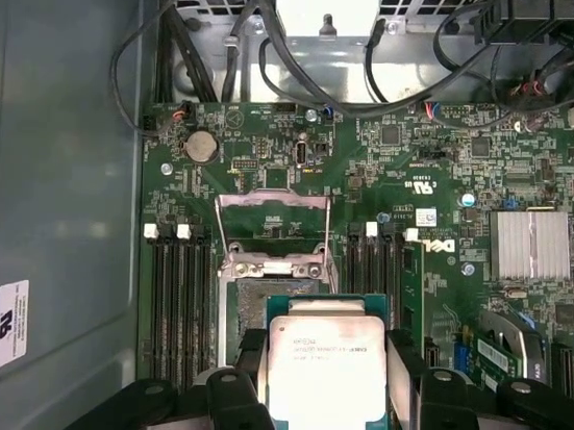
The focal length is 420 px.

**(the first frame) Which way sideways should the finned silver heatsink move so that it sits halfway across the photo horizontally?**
Left.

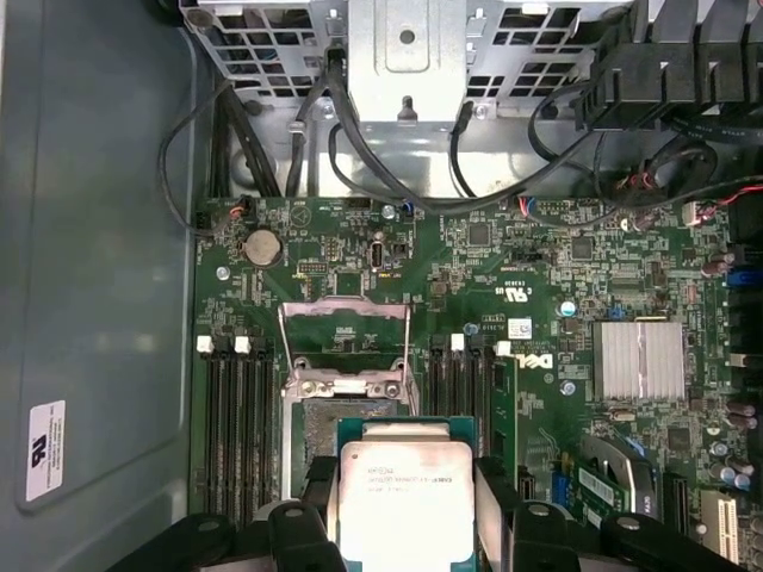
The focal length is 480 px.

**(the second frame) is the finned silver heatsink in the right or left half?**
Right.

